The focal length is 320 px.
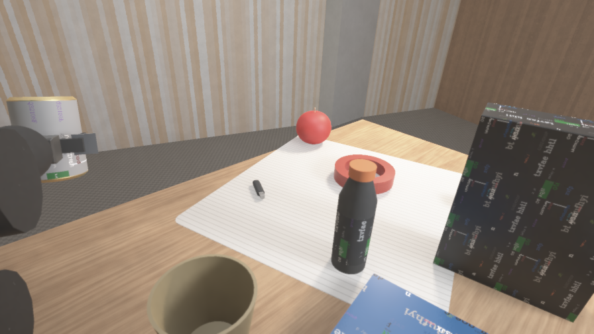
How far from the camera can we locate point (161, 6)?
229.0 centimetres

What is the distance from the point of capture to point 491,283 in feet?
1.271

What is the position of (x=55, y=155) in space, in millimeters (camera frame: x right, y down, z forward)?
(-252, -12, 332)

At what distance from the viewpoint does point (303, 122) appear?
2.319 feet

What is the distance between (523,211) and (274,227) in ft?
1.016

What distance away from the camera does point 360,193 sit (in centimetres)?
35.0

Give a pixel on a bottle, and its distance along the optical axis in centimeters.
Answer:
(355,218), 36.0 centimeters

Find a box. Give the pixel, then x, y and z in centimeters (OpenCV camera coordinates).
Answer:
(526, 210), at (24.2, 4.6, 33.5)

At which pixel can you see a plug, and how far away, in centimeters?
(258,189), 54.9 centimeters

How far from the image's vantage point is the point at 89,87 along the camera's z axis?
7.633 feet

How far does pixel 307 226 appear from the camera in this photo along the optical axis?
18.97 inches

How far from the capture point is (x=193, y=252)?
426mm

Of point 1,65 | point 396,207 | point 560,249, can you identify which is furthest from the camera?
point 1,65

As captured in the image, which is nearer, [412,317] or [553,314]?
[412,317]

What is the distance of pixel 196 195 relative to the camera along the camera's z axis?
0.544 m

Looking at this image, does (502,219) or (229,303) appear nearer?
(229,303)

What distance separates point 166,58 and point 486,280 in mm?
2600

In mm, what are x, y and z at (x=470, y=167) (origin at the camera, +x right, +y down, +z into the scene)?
(191, 1, 350)

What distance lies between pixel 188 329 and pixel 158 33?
251.9cm

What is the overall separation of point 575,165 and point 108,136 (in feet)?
9.363
